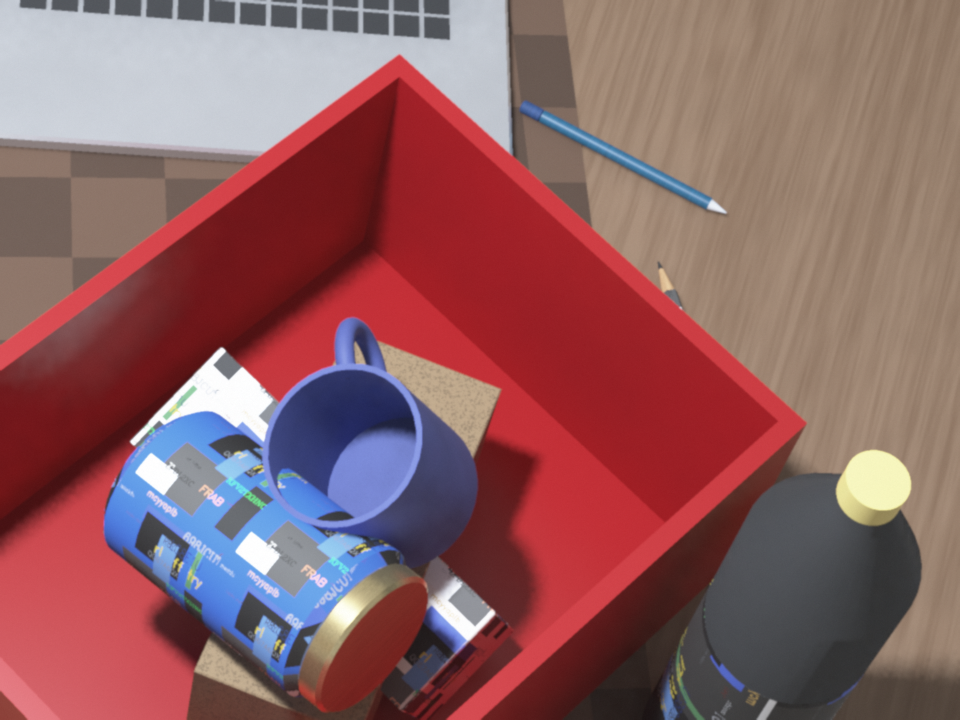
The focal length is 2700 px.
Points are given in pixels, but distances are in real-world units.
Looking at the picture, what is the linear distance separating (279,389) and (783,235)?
0.333m

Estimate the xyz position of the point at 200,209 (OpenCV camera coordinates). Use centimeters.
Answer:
(-14.4, -7.8, 139.4)

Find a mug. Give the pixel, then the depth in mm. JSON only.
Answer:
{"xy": [372, 453], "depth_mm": 1394}

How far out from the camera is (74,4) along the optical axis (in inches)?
64.48

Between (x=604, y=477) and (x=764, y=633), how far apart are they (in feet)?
0.923

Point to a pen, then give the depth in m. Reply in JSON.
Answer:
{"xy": [620, 157], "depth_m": 1.651}

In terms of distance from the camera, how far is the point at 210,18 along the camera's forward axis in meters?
1.648

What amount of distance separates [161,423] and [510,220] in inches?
8.55

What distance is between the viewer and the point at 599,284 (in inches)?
56.39

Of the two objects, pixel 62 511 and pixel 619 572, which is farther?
pixel 62 511

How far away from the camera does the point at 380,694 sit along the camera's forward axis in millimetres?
1419

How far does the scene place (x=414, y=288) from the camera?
5.206ft

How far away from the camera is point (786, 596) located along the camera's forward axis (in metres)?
1.252

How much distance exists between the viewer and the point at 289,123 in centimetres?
162.0

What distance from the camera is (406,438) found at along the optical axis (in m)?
1.390

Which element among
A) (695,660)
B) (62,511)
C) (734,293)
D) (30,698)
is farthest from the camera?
(734,293)

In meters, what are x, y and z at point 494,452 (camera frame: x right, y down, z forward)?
(0.008, 0.053, 1.541)

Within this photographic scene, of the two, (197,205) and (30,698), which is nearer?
(30,698)

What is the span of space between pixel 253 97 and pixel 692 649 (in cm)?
47.1
